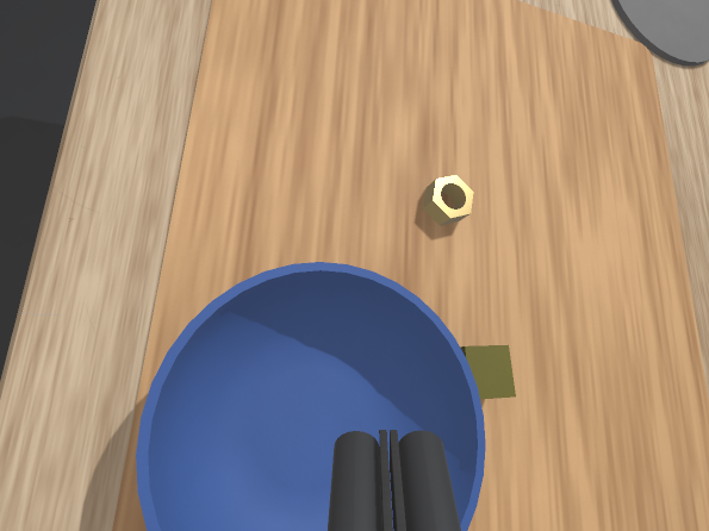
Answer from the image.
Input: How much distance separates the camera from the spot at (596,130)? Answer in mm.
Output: 258
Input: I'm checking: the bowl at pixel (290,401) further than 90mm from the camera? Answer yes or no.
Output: yes
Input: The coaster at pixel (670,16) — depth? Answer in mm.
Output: 306
